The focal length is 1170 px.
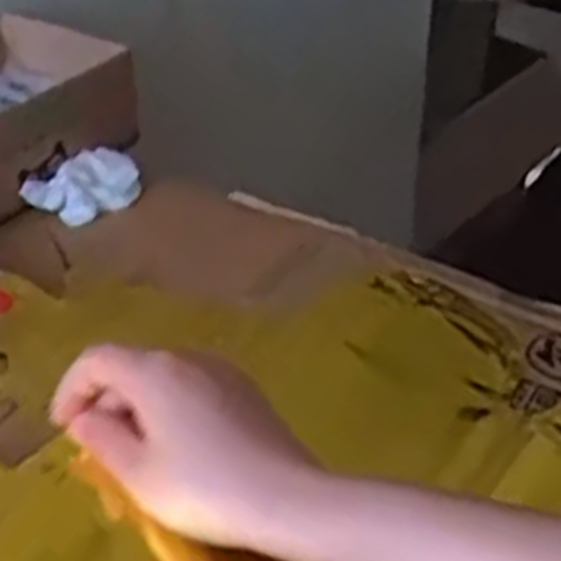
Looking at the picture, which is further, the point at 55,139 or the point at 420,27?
the point at 420,27

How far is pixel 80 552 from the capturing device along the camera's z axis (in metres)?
0.46

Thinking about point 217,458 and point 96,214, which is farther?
point 96,214

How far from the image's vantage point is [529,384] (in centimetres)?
60.6

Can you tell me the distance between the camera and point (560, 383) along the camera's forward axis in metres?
0.61

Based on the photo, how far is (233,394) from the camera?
17.83 inches

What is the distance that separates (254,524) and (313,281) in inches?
11.60

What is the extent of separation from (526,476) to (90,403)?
22.3 cm

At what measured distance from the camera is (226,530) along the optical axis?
43.1 cm

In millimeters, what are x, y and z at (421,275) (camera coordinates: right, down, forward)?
(81, -3, 685)

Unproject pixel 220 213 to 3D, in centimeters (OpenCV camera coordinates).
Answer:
(-3.7, -4.2, 72.6)

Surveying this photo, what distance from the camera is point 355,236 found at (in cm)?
69.9

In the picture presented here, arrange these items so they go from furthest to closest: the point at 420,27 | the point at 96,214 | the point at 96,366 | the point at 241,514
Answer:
the point at 420,27 → the point at 96,214 → the point at 96,366 → the point at 241,514

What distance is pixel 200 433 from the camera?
434 millimetres

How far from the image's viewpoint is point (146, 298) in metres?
0.64

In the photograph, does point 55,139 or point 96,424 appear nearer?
point 96,424

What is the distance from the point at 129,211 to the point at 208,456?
32.2 centimetres

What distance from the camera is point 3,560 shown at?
0.47m

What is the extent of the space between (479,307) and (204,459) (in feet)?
0.91

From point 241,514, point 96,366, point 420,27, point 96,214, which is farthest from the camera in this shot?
point 420,27

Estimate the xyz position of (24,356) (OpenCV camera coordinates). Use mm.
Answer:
(-132, 39, 603)

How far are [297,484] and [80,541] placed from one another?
0.335 ft

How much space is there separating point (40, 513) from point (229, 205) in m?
0.29
